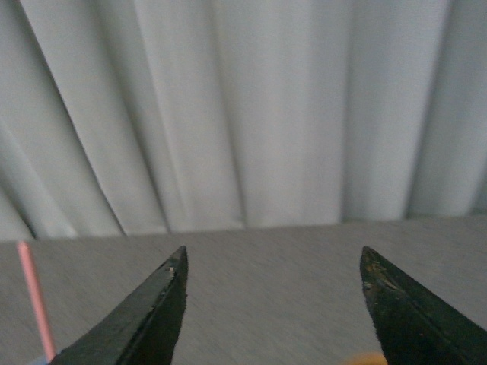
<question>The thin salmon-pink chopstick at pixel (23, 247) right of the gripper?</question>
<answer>No.</answer>
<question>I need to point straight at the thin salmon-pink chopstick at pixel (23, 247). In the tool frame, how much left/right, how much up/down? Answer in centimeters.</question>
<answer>left 18.8, down 9.6</answer>
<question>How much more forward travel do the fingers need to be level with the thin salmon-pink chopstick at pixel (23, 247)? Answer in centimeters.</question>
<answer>11.0</answer>
